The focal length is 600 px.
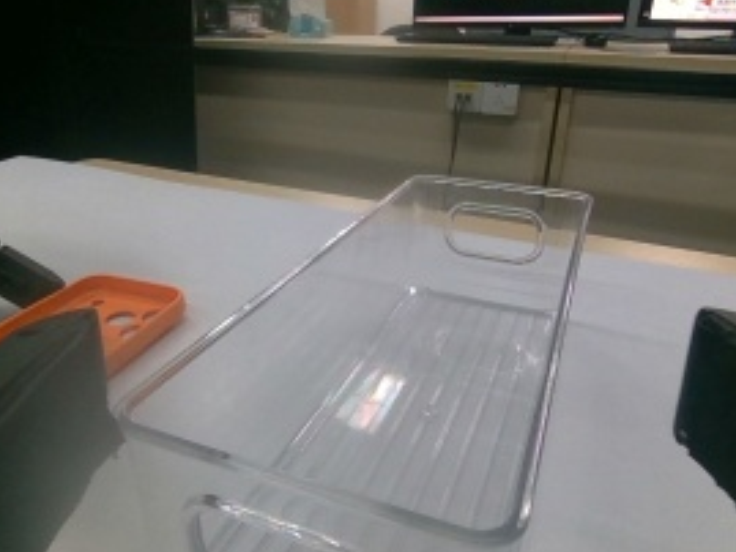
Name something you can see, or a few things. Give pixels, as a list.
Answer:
- clear plastic tray (521, 198)
- case (80, 301)

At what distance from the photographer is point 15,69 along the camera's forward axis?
1368 mm

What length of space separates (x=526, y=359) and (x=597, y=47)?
4.880ft

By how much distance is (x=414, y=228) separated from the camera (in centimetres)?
35.7

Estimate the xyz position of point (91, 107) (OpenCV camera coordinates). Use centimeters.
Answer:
(-73.0, -44.5, 153.7)

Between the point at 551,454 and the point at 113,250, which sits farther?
the point at 113,250

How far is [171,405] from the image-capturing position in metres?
0.16

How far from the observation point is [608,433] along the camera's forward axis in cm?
25.7

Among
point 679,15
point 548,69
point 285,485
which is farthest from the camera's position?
point 679,15

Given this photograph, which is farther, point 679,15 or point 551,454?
point 679,15

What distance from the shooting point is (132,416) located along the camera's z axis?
144 millimetres

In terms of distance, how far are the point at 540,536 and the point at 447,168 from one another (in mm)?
1459

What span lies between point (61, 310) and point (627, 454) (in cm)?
29.8

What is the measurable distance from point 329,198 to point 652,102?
106.7 centimetres

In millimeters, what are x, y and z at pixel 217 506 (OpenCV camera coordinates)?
(-35, 54, 135)

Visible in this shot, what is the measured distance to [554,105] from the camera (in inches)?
57.54

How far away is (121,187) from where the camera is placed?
578 millimetres

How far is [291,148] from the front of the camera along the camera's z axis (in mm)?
1765
